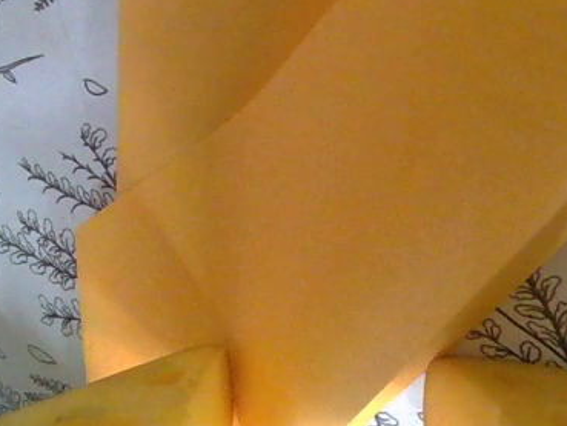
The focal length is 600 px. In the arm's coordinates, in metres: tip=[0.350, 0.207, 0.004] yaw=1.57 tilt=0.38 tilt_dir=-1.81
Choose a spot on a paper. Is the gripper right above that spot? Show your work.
Paper: pixel (483, 89)
Spot straight below the gripper: (347, 371)
Error right in the image ≈ 0.019 m
Error up in the image ≈ 0.048 m
Image right, in the arm's axes = (cos(yaw), sin(yaw)) = (cos(1.57), sin(1.57)) = (0.001, 1.000)
Image up, in the arm's axes = (-sin(yaw), cos(yaw)) = (-1.000, 0.001)
Move = error right × image right + error up × image up = 0.019 × (0.001, 1.000) + 0.048 × (-1.000, 0.001) = (-0.048, 0.019) m
Target = tip + move = (0.350, 0.207) + (-0.048, 0.019) = (0.302, 0.226) m
Distance to move = √((-0.048)² + 0.019²) = 0.052 m
Lined up (within 0.02 m)? 0.052 ≥ 0.02, so no
